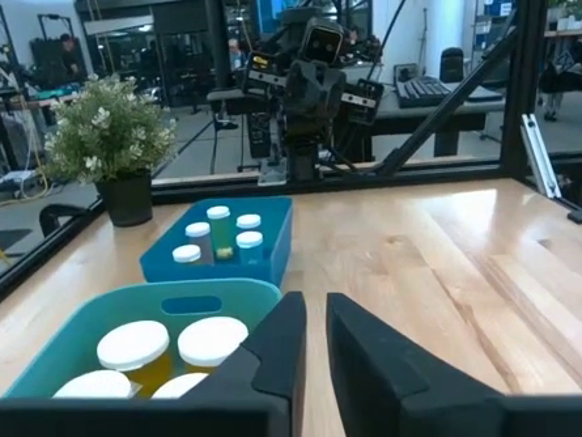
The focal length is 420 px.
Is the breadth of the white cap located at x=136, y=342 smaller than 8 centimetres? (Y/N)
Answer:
Y
